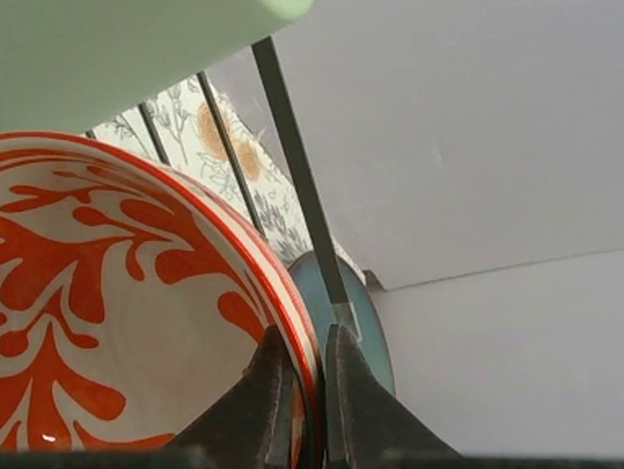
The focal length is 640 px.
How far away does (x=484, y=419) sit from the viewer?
1.795 ft

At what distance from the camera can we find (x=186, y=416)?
0.575 feet

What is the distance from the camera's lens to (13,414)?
6.70 inches

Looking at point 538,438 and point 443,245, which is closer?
point 538,438

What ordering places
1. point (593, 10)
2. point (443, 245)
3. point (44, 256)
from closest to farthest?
1. point (44, 256)
2. point (593, 10)
3. point (443, 245)

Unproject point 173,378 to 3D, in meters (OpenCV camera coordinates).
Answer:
(-0.038, 0.040, 0.177)

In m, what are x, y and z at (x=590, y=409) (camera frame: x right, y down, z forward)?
(0.228, 0.143, 0.514)

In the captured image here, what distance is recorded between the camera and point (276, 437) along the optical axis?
0.270 ft

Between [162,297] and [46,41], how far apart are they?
0.08 meters

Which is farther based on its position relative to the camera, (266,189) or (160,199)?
(266,189)

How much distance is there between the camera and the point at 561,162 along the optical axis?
49.8 cm

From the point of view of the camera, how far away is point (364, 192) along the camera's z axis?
1.802 feet

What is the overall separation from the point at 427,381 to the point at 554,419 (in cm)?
11.8

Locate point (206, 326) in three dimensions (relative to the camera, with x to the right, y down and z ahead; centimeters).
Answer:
(-2.8, 2.5, 17.0)

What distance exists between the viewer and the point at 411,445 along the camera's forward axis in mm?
79

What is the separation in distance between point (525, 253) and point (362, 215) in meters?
0.16

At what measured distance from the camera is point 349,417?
0.293 ft

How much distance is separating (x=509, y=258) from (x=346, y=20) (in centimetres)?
30.2

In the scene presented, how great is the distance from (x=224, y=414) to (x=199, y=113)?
1.123ft

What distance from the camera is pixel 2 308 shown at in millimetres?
170

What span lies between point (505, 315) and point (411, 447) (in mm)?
545

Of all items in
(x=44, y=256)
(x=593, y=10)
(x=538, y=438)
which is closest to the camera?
(x=44, y=256)

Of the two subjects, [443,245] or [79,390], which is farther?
[443,245]
